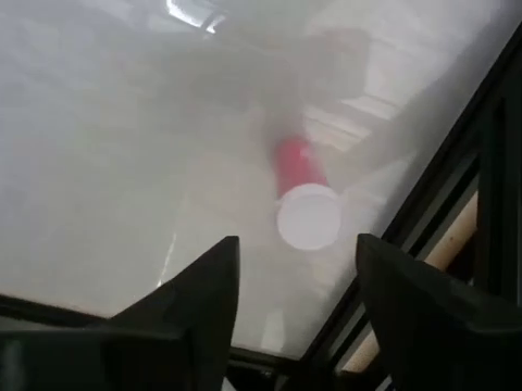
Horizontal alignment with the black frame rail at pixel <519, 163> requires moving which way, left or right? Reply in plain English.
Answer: My answer: right.
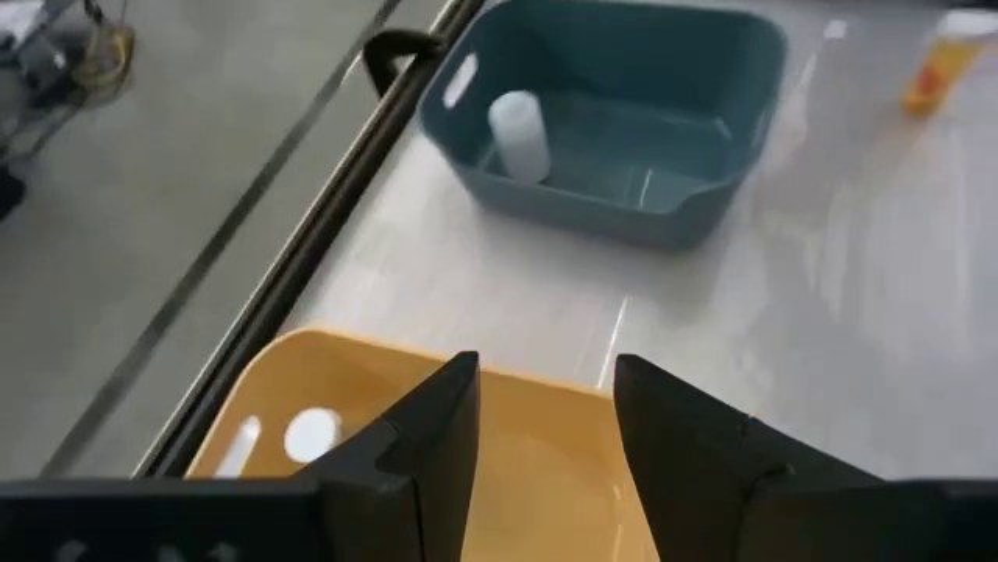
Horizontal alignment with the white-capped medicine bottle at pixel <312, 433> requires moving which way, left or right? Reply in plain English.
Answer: My answer: left.
